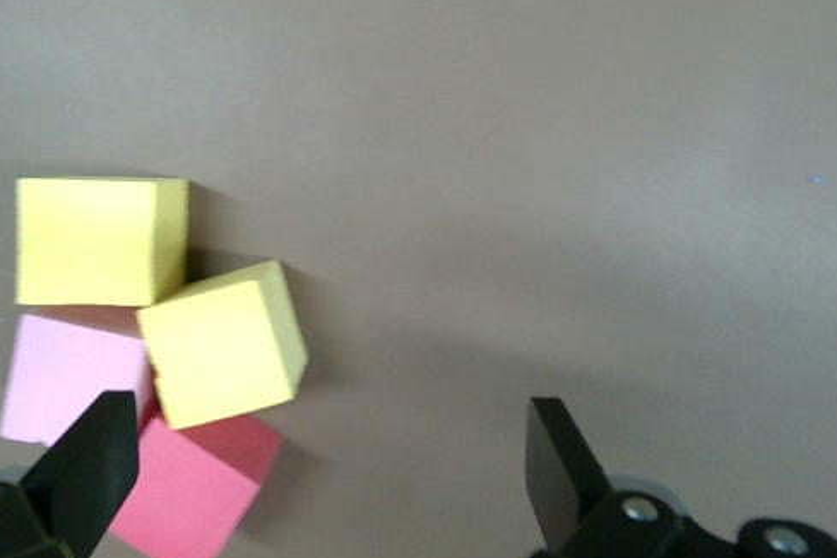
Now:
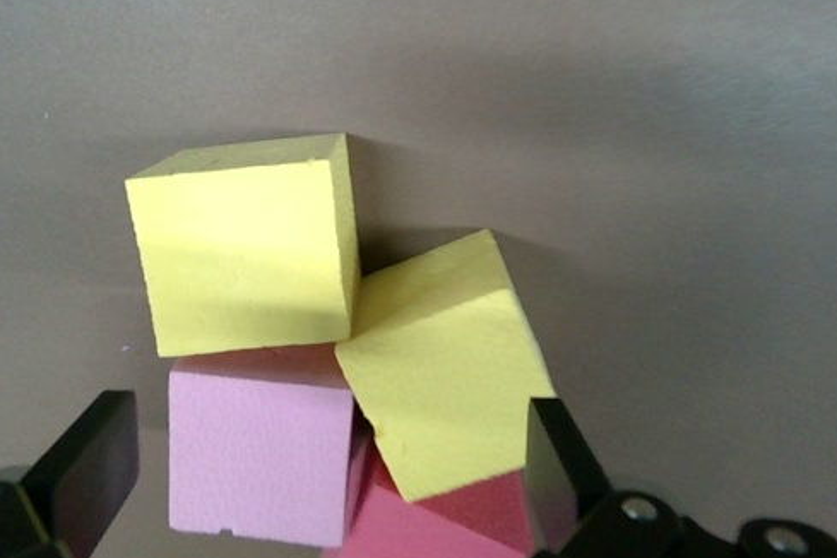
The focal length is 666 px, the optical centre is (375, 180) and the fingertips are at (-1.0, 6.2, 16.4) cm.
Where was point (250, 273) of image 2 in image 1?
[90, 251]
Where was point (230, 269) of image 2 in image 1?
[77, 247]
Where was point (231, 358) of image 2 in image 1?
[68, 310]
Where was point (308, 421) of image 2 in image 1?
[111, 360]
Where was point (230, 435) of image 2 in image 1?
[56, 365]
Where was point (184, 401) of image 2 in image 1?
[30, 338]
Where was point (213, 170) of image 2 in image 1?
[78, 179]
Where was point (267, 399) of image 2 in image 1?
[87, 341]
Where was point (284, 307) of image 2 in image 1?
[109, 277]
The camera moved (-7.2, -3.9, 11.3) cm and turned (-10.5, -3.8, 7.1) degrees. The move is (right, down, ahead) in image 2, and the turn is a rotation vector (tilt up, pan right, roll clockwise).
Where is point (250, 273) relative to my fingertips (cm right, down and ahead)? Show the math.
In image 1: (90, 251)
Lens distortion: small
Corrected for the turn = (90, 251) rotated by (10.5, 3.8, -7.1) degrees = (146, 160)
Disparity in y = 160 − 273 = -113 px
Pixels from centre = 160 − 180 = -20 px
Depth = (focal length × move down − pixels from centre × move ahead) ÷ disparity = (666 × (-3.9) − (-20) × 11.3) ÷ (-113) = (-2597.4 − (-226)) ÷ (-113) = -2371.4 ÷ (-113) = 21.0 cm
Right of the camera = (x − centre x) × depth ÷ focal length = (250 − 375) × 21.0 ÷ 666 = -3.9 cm
Down from the camera = (y − centre y) × depth ÷ focal length = (273 − 180) × 21.0 ÷ 666 = 2.9 cm
Offset = (right, down, depth) − fingertips = (-3.9, 2.9, 21.0) − (-1.0, 6.2, 16.4) = (-2.9, -3.3, 4.6) cm
Would closing now pinch that exact spot? no
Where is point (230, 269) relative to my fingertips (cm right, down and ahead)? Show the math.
In image 1: (77, 247)
Lens distortion: small
Corrected for the turn = (77, 247) rotated by (10.5, 3.8, -7.1) degrees = (133, 157)
Disparity in y = 157 − 269 = -112 px
Pixels from centre = 157 − 180 = -23 px
Depth = (focal length × move down − pixels from centre × move ahead) ÷ disparity = (666 × (-3.9) − (-23) × 11.3) ÷ (-112) = (-2597.4 − (-259.9)) ÷ (-112) = -2337.5 ÷ (-112) = 20.9 cm
Right of the camera = (x − centre x) × depth ÷ focal length = (230 − 375) × 20.9 ÷ 666 = -4.6 cm
Down from the camera = (y − centre y) × depth ÷ focal length = (269 − 180) × 20.9 ÷ 666 = 2.8 cm
Offset = (right, down, depth) − fingertips = (-4.6, 2.8, 20.9) − (-1.0, 6.2, 16.4) = (-3.6, -3.4, 4.5) cm
Would closing now pinch that exact spot? no
